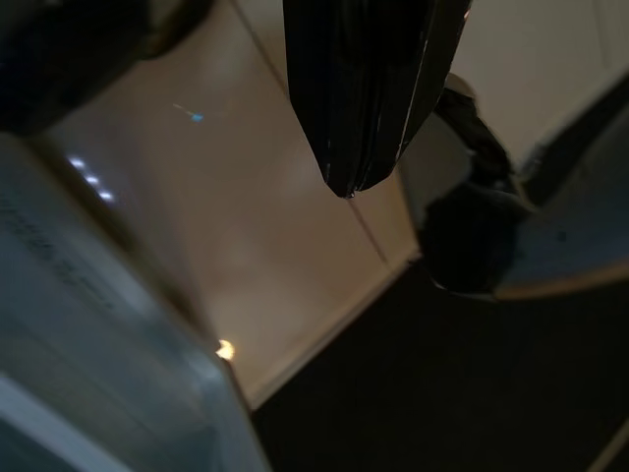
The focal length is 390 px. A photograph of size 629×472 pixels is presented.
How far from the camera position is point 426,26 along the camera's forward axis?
6.2 cm

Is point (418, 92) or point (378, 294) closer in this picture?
point (418, 92)

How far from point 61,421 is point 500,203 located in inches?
10.75

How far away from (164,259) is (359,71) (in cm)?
41.5

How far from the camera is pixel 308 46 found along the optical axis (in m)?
0.068

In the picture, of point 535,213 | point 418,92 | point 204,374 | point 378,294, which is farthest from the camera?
point 378,294

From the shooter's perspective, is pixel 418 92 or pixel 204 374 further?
pixel 204 374

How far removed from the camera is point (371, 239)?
567 mm

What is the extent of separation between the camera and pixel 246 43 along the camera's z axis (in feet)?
1.414

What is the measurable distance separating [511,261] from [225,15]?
1.239 feet

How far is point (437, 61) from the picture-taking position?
0.230ft

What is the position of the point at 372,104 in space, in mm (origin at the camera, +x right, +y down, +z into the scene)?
(11, -26, 72)

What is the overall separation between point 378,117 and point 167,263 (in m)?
0.411

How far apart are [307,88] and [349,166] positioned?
0.067ft

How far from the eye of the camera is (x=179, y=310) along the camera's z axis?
0.459m

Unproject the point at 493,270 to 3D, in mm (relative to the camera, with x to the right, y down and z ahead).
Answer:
(121, 19, 262)

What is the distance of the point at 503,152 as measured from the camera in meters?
0.277

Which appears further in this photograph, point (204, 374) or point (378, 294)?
point (378, 294)

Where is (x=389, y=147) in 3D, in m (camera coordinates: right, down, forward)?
(0.016, -0.020, 0.083)

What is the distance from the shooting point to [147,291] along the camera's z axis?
15.05 inches

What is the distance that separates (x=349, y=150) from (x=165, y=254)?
398 mm

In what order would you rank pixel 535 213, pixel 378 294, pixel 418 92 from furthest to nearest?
pixel 378 294
pixel 535 213
pixel 418 92

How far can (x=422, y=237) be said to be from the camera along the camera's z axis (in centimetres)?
31.2
